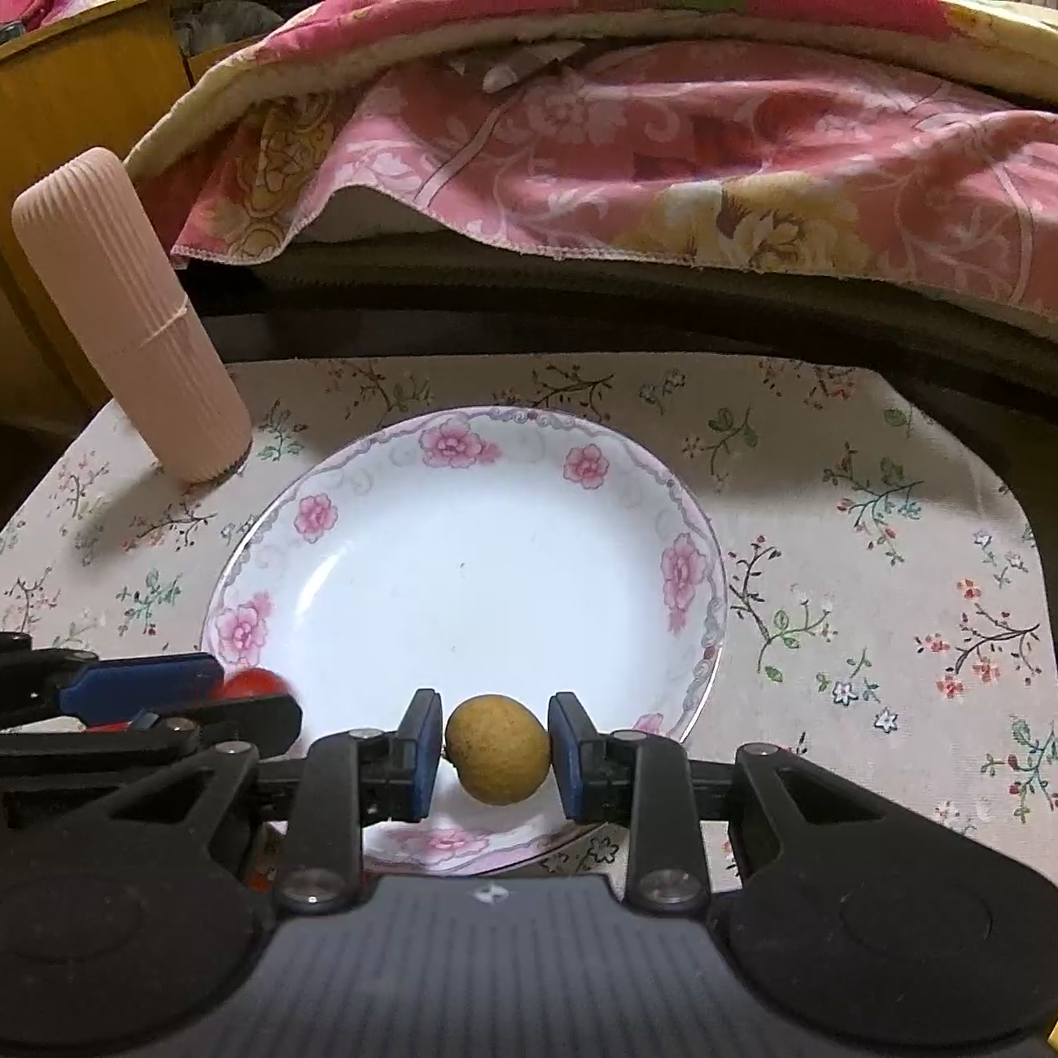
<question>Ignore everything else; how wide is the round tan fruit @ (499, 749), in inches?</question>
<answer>Approx. 0.8 inches</answer>
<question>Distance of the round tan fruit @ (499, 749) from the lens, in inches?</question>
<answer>Approx. 4.9 inches</answer>
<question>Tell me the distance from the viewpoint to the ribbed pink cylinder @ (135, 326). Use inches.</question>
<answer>Approx. 8.8 inches</answer>
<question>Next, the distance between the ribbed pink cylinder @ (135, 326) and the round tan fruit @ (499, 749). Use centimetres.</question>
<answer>Approx. 24.0 centimetres</answer>
